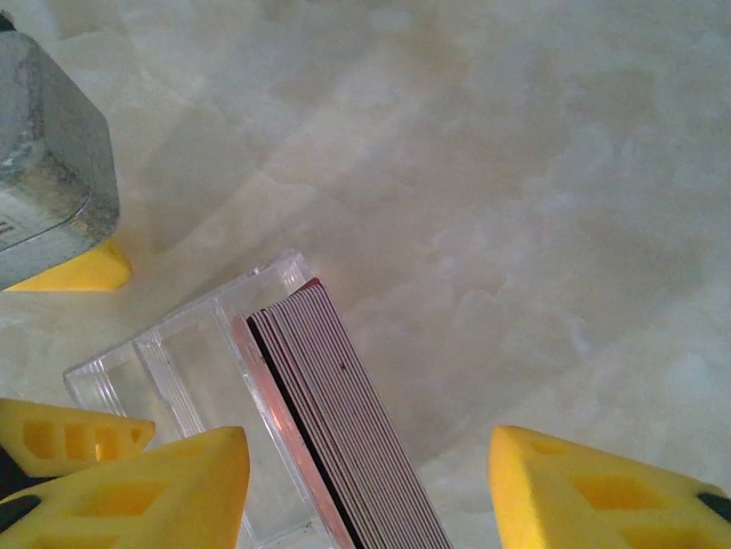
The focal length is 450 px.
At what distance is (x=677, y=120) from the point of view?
192 millimetres

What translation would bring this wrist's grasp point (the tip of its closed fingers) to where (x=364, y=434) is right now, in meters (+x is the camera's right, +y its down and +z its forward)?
(-0.001, 0.006, 0.027)

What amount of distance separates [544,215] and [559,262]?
0.070ft

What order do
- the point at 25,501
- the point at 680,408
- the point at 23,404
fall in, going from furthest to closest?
the point at 680,408
the point at 23,404
the point at 25,501

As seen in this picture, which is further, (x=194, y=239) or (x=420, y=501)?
(x=194, y=239)

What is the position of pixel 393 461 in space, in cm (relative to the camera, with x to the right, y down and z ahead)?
(0.7, 4.9, 12.0)

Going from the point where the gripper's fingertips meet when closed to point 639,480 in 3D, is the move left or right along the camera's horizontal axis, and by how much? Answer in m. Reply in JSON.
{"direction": "right", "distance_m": 0.041}

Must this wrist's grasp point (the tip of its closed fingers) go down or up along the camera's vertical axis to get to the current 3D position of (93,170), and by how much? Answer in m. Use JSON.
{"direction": "up", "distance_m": 0.057}

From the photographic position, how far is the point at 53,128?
83 millimetres

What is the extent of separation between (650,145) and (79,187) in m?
0.21

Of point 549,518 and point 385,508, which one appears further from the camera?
point 385,508

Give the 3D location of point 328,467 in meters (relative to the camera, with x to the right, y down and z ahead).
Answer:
(-0.010, 0.050, 0.118)

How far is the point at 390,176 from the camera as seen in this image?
198 mm

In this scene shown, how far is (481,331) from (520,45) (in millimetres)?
126

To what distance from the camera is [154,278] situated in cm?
20.4

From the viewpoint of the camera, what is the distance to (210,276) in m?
0.20

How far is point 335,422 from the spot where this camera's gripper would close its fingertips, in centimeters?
2.7

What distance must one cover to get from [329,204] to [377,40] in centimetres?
7.5

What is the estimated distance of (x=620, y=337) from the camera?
0.19 metres

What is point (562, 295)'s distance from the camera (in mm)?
195

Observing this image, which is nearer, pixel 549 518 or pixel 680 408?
pixel 549 518

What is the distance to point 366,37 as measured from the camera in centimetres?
19.8

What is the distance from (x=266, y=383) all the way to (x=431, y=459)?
4.08 inches

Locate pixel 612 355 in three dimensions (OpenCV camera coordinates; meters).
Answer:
(0.107, 0.033, 0.194)

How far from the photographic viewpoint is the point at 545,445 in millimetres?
80

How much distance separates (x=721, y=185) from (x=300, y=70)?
0.622 ft

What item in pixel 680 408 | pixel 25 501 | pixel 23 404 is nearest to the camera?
pixel 25 501
